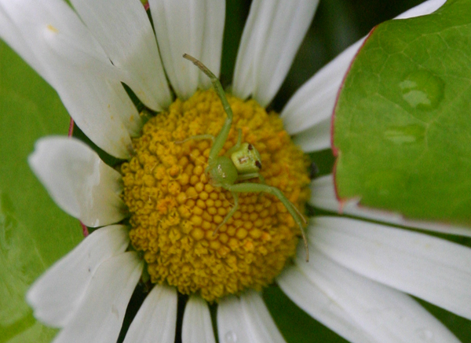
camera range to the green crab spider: 6.4 centimeters
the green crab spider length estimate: 1.8 centimeters
